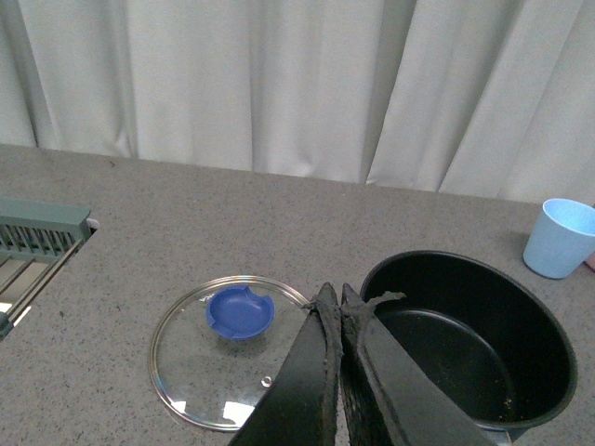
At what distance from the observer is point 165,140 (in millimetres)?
624

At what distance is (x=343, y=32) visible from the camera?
49.6 cm

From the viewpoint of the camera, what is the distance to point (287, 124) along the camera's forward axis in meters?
0.593

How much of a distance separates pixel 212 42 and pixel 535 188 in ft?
1.858

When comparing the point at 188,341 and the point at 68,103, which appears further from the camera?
the point at 68,103

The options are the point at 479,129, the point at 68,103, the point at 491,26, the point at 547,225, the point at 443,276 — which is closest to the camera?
the point at 443,276

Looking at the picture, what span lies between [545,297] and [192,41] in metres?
0.578

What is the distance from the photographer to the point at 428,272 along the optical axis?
0.371 meters

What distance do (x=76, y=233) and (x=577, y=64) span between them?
0.724m

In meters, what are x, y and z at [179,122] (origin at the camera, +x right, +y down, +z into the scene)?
(-0.190, -0.174, 0.599)

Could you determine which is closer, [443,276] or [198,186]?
[443,276]

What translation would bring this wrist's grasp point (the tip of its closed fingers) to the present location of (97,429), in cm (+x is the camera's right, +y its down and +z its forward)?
(-16.8, 14.0, 18.9)

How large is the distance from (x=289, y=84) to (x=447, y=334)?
1.331 feet

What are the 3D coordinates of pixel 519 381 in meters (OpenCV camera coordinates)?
(0.199, 0.137, 0.330)

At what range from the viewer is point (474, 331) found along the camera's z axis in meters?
0.381

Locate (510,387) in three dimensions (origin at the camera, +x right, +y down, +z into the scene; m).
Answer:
(0.196, 0.145, 0.336)

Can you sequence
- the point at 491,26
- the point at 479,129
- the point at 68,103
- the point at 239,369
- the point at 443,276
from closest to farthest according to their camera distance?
the point at 239,369 < the point at 443,276 < the point at 491,26 < the point at 479,129 < the point at 68,103

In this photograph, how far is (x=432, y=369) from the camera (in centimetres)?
35.2

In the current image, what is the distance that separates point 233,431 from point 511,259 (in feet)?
1.392

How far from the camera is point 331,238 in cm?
51.1

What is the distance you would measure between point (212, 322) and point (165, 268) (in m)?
0.153

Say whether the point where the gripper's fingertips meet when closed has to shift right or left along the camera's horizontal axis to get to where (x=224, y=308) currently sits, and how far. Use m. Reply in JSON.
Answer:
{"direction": "left", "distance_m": 0.076}

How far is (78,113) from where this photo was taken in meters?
0.606

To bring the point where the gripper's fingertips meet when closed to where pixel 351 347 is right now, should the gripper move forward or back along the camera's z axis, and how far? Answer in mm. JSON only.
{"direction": "back", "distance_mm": 23}

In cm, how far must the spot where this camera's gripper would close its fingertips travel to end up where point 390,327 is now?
30.7

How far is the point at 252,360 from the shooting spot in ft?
1.146

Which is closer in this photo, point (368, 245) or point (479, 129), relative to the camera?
point (368, 245)
